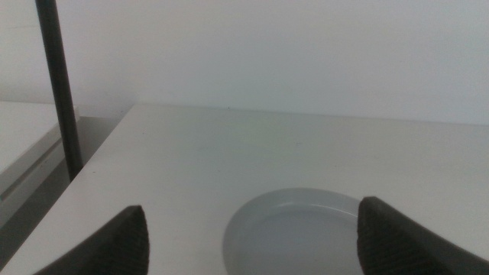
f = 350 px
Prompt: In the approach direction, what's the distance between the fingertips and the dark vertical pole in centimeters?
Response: 29.3 centimetres

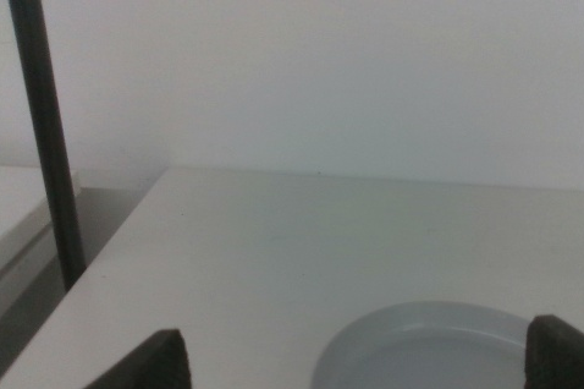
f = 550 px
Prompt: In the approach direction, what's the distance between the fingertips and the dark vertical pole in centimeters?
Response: 29.1 centimetres

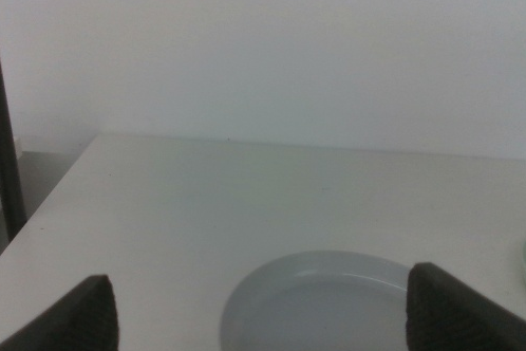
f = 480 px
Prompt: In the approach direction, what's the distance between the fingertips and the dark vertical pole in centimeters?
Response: 29.5 centimetres

